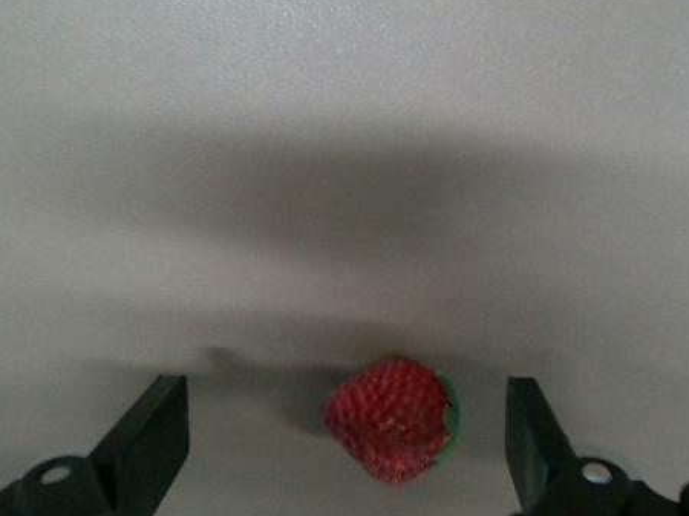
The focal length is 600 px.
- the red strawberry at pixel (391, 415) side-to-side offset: 12 millimetres to the right
